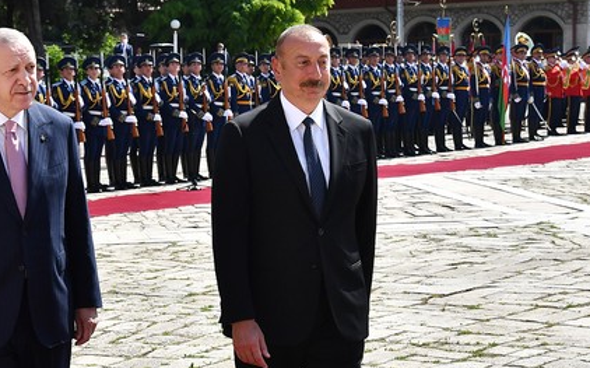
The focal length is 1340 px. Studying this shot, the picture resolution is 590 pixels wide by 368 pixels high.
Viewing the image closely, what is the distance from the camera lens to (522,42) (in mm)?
33686

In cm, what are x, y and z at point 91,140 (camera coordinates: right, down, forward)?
(-284, -61, 1856)

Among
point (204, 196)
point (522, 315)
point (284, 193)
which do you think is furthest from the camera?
point (204, 196)

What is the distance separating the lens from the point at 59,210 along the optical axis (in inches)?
178

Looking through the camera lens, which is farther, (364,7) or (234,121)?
(364,7)

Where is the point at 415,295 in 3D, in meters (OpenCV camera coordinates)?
(0.88, 0.82, 9.87)

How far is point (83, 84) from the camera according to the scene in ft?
61.3

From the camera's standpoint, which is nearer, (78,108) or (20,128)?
(20,128)

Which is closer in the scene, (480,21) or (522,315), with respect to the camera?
(522,315)

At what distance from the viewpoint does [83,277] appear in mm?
4622

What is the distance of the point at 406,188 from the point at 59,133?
527 inches

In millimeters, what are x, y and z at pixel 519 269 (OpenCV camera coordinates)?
(1816, 694, 10994)

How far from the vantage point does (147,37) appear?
3733 cm

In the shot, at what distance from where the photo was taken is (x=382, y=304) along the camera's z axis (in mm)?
9554

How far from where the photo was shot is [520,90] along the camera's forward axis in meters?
26.6

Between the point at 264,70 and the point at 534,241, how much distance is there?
32.6ft

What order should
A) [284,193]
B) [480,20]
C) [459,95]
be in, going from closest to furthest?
[284,193]
[459,95]
[480,20]

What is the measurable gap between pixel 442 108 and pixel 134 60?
7.06 m

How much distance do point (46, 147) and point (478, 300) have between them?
5620mm

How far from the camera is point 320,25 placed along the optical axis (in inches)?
1820

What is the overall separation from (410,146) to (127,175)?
590 cm

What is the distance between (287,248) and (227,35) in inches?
1269

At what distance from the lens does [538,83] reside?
2706cm
